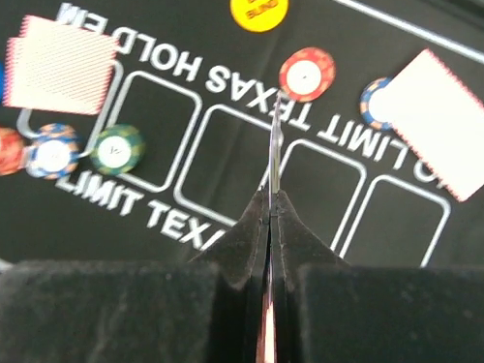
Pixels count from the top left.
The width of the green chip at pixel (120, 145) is 1.6in.
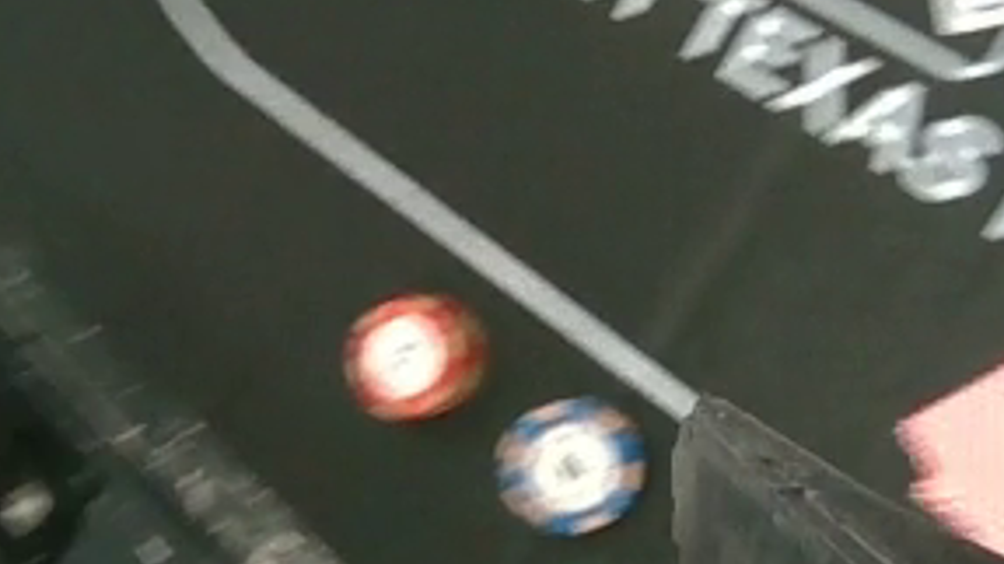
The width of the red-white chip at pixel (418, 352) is 1.9in.
